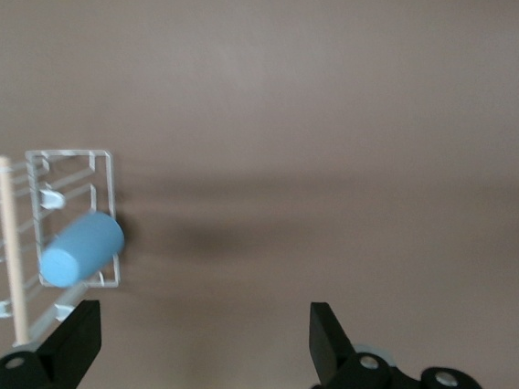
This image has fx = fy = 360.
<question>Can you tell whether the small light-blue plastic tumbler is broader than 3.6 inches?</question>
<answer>nope</answer>
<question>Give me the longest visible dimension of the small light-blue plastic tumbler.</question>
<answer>4.9 inches</answer>
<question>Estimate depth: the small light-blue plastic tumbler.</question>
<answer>18.1 inches</answer>
